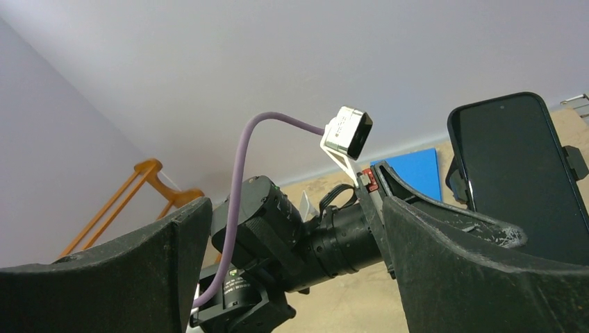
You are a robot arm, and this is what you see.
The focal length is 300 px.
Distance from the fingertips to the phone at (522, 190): 8 inches.
